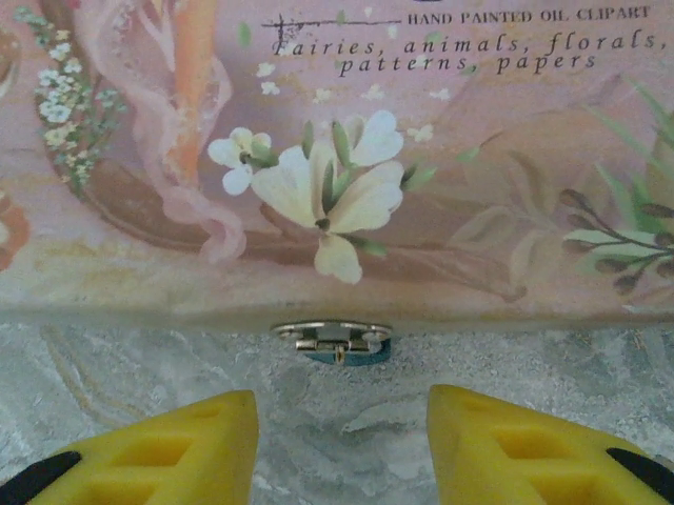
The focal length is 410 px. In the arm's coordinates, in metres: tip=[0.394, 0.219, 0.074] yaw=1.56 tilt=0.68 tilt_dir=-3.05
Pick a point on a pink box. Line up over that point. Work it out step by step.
Pink box: pixel (337, 159)
Going straight down, the gripper lands at: (354, 386)
Error right in the picture ≈ 0.002 m
Error up in the picture ≈ 0.047 m
Picture right, in the arm's axes = (cos(yaw), sin(yaw)) = (cos(1.56), sin(1.56)) = (0.011, 1.000)
Picture up, in the arm's axes = (-sin(yaw), cos(yaw)) = (-1.000, 0.011)
Move = error right · picture right + error up · picture up = 0.002 · (0.011, 1.000) + 0.047 · (-1.000, 0.011) = (-0.047, 0.003) m
New position = tip + move = (0.394, 0.219) + (-0.047, 0.003) = (0.347, 0.222) m
Length of the move = √((-0.047)² + 0.003²) = 0.047 m
Already lined up (within 0.02 m)? 0.047 ≥ 0.02, so no
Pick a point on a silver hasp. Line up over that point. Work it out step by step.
Silver hasp: pixel (332, 334)
Going straight down, the gripper lands at: (354, 386)
Error right in the picture ≈ 0.000 m
Error up in the picture ≈ 0.016 m
Picture right, in the arm's axes = (cos(yaw), sin(yaw)) = (cos(1.56), sin(1.56)) = (0.011, 1.000)
Picture up, in the arm's axes = (-sin(yaw), cos(yaw)) = (-1.000, 0.011)
Move = error right · picture right + error up · picture up = 0.000 · (0.011, 1.000) + 0.016 · (-1.000, 0.011) = (-0.016, 0.000) m
New position = tip + move = (0.394, 0.219) + (-0.016, 0.000) = (0.378, 0.219) m
Length of the move = √((-0.016)² + 0.000²) = 0.016 m
Already lined up (within 0.02 m)? 0.016 < 0.02, so yes
